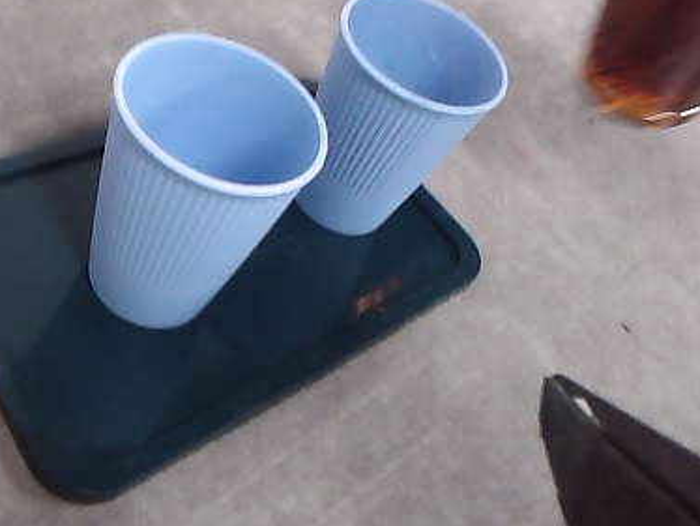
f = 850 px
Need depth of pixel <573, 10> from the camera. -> 74.3 cm.
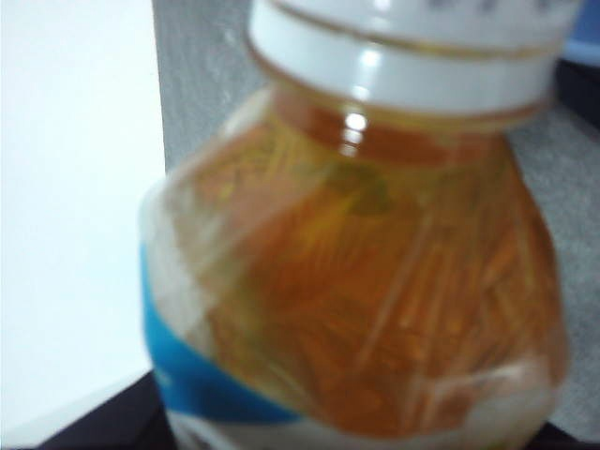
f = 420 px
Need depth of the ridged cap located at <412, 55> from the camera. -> 21.6 cm.
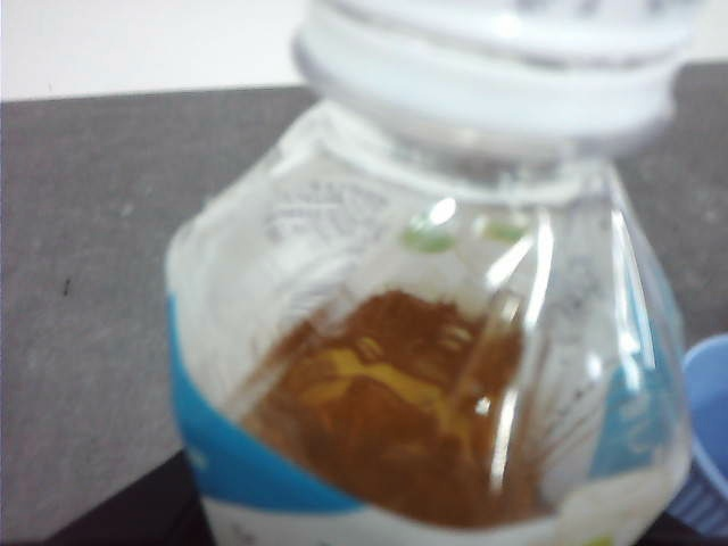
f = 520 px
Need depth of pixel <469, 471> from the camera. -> 21.2 cm.
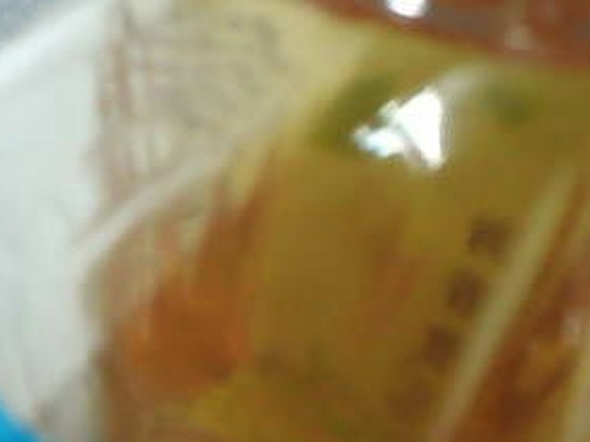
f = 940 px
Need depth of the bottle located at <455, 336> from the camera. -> 19.0 cm.
